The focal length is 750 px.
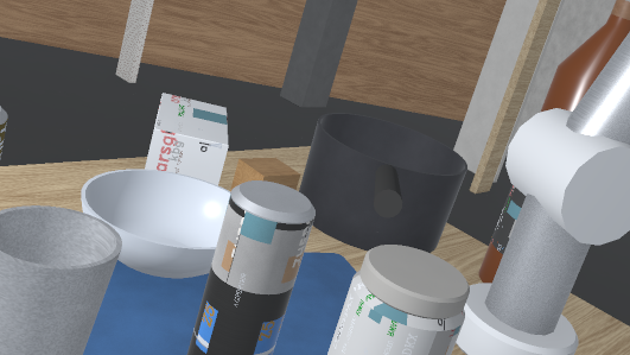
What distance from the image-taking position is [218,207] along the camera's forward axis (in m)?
0.679

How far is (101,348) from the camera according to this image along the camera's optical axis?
0.506 m

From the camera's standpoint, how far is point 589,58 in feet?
2.214

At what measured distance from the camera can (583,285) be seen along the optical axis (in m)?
2.663

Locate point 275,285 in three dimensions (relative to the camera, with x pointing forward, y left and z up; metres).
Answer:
(0.460, 0.023, -0.065)

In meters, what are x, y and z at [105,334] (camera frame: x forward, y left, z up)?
(0.521, 0.139, -0.104)

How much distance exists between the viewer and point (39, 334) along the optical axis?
407mm

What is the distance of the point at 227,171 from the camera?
0.859 meters

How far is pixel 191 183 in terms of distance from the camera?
68.5 centimetres

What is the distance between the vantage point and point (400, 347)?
457mm

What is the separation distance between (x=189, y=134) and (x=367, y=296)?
0.999 feet

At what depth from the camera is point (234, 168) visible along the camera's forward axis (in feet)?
2.872

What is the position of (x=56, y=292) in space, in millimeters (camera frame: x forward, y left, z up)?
(397, 130, -58)
